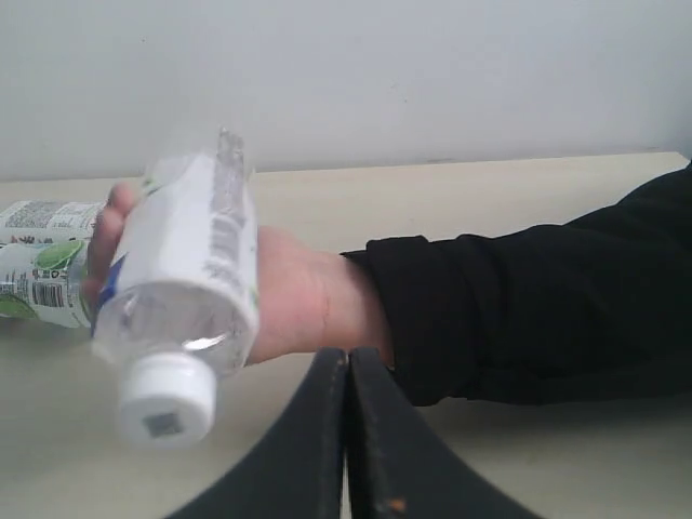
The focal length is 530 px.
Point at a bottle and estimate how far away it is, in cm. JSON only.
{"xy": [41, 275], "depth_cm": 39.6}
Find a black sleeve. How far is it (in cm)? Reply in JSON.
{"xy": [544, 314], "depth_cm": 26.8}
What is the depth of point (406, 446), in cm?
7.8
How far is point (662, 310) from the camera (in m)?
0.268
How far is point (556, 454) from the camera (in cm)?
32.0
